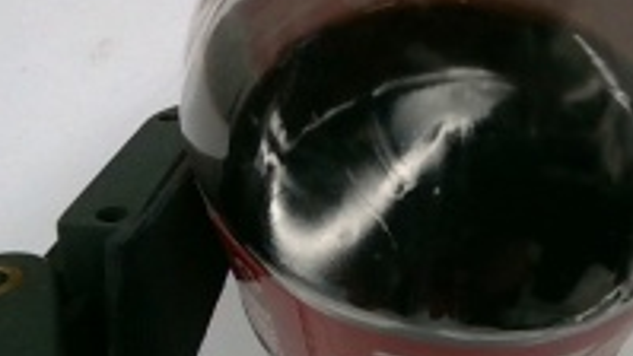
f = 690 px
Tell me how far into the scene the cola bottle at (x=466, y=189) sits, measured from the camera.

roughly 68 mm

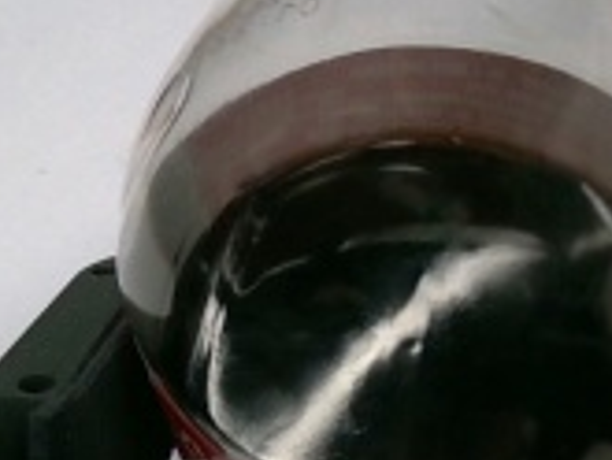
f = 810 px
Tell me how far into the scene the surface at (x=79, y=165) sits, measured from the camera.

roughly 267 mm

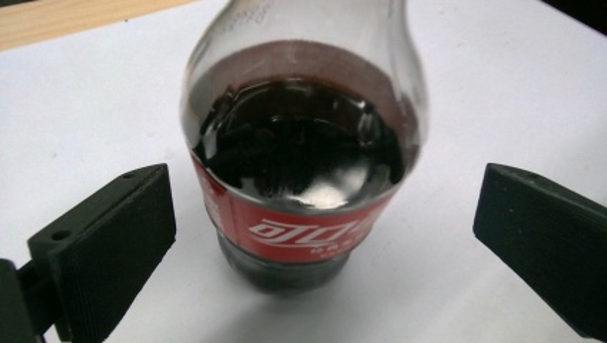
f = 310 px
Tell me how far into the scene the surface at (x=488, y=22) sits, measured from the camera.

roughly 309 mm

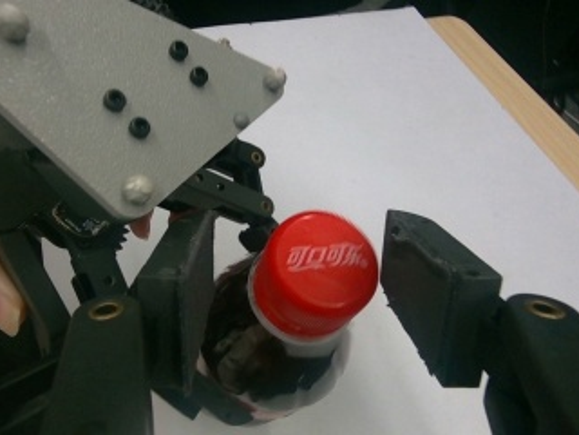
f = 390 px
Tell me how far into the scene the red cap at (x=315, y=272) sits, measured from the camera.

roughly 90 mm

